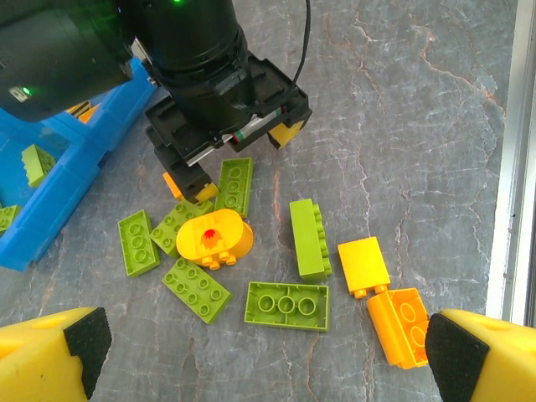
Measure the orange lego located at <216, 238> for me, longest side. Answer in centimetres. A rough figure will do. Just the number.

7

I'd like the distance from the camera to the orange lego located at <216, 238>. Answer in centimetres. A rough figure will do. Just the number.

28

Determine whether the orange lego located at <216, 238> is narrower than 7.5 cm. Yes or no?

Yes.

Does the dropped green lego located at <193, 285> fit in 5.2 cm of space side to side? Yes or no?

Yes.

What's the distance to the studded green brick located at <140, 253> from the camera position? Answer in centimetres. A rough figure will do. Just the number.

33

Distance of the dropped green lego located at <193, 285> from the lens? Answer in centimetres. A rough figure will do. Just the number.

29

